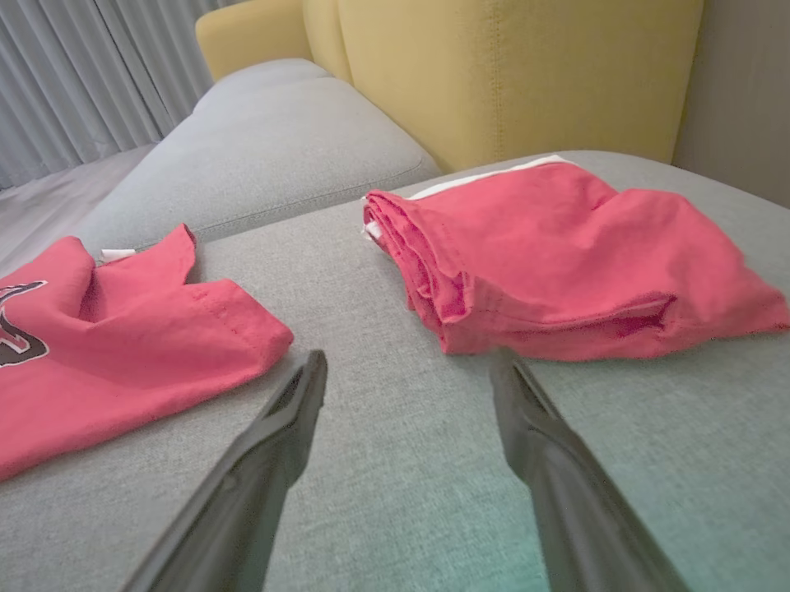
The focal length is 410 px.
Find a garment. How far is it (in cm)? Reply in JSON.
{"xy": [568, 270], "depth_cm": 18.0}
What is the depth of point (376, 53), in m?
0.91
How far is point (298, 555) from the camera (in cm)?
13.3
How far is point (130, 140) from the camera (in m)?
2.99
